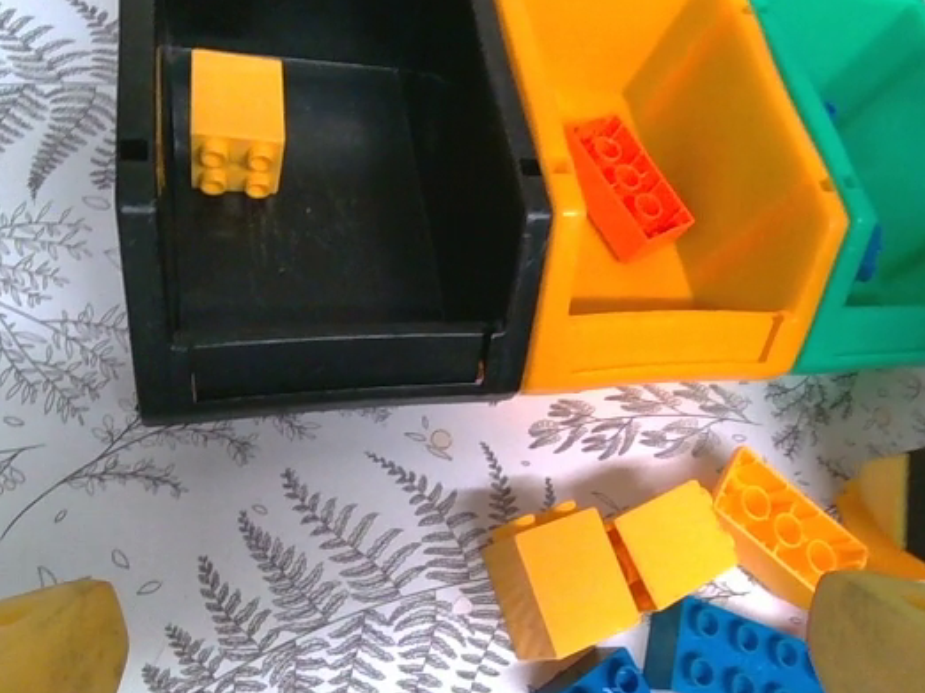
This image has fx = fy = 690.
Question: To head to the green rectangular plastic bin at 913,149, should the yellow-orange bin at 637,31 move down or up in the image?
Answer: Down

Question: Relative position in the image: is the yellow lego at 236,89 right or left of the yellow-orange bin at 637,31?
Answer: Left

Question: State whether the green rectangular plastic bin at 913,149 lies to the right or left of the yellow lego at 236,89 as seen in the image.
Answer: Right

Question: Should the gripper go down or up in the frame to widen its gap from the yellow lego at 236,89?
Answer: Down

